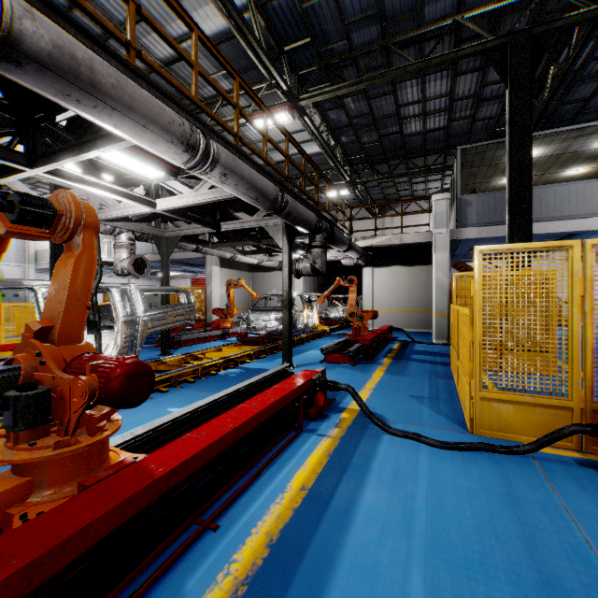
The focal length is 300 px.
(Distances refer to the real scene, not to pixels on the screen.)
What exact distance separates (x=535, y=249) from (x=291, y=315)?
4722 millimetres

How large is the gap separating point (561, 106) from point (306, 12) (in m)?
10.8

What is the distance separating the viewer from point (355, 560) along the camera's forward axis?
186 cm

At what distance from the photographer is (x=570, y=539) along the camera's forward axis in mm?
2014

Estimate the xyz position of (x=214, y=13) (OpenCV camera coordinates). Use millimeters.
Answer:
(-2242, -7567, 7926)

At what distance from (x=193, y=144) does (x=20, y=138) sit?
9.85 ft

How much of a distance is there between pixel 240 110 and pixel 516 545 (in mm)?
6430

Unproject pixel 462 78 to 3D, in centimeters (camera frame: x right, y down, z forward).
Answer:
(564, -757, 1028)

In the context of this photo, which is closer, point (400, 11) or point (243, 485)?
point (243, 485)

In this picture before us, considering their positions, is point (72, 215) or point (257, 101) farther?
point (257, 101)

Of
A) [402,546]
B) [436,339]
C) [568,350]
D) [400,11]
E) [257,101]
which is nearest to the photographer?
[402,546]

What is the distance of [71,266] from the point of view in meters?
2.20

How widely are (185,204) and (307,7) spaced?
6510mm

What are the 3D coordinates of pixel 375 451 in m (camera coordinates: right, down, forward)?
(0.81, 1.62, 3.17)

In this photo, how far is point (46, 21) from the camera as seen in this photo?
2.13 meters

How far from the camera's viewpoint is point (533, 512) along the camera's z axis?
7.45ft

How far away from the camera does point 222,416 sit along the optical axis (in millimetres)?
2576

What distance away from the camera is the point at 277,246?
35.3ft

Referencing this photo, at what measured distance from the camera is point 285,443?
3277mm

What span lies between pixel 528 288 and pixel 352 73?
8715mm

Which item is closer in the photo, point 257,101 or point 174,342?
point 257,101

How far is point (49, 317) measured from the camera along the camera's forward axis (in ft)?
7.18

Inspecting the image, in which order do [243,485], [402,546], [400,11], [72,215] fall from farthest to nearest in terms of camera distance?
[400,11]
[243,485]
[72,215]
[402,546]
